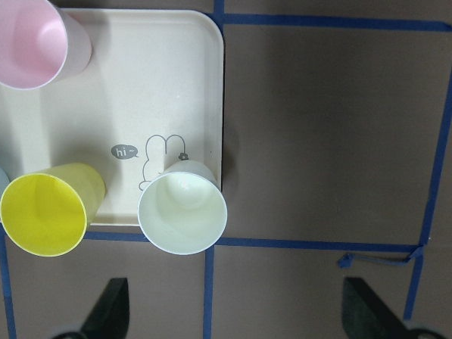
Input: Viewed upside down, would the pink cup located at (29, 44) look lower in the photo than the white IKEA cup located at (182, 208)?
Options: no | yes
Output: yes
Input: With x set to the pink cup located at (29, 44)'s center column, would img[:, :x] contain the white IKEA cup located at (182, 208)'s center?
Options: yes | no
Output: no
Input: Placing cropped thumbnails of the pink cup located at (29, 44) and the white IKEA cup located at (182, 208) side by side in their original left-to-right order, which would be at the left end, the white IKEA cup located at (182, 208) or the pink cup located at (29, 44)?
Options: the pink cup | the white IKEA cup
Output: the pink cup
